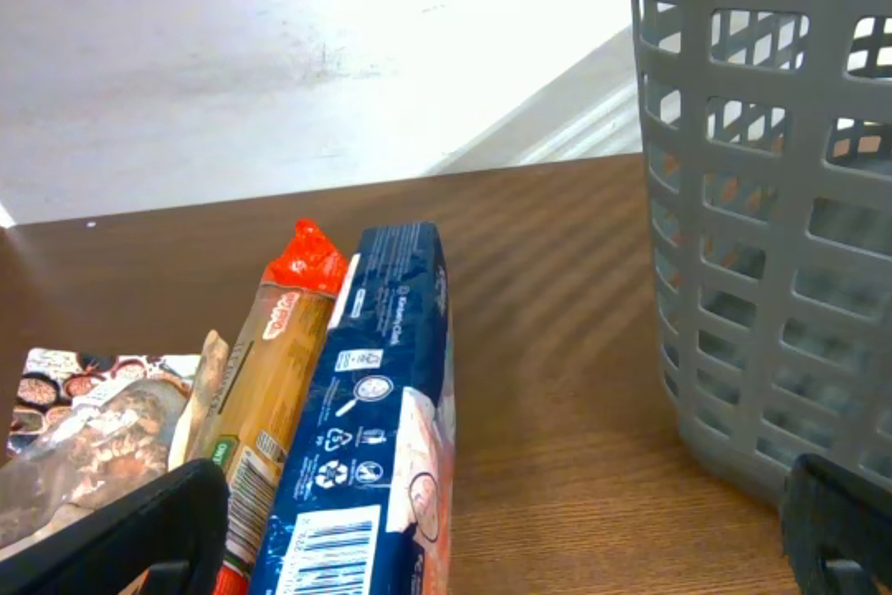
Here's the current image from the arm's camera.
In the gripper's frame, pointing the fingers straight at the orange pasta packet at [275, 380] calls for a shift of 127 mm to the left and 86 mm down.
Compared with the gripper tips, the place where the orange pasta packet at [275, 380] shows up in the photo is higher.
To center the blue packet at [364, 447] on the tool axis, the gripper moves 65 mm to the left and 78 mm down.
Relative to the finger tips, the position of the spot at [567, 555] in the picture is lower.
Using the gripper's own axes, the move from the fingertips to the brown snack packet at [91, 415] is 247 mm to the left, 122 mm down and 172 mm forward.
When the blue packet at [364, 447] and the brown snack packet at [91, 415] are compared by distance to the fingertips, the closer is the blue packet.
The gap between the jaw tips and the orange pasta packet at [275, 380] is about 219 mm.
